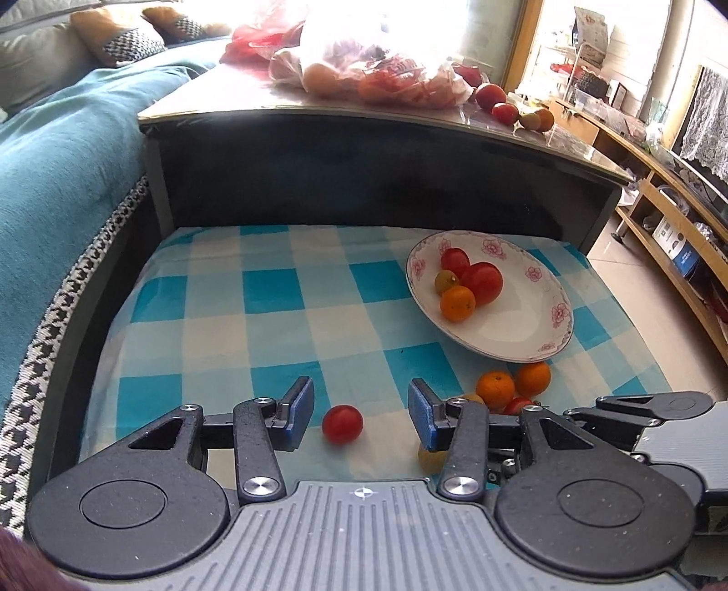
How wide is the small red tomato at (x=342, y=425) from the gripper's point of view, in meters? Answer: roughly 0.027 m
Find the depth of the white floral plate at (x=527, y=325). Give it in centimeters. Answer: roughly 32.0 cm
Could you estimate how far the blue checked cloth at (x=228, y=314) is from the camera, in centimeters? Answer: roughly 28.1 cm
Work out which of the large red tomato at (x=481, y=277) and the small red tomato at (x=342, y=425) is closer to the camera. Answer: the small red tomato
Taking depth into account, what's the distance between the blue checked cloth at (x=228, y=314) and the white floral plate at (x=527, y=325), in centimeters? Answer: roughly 28.8 cm
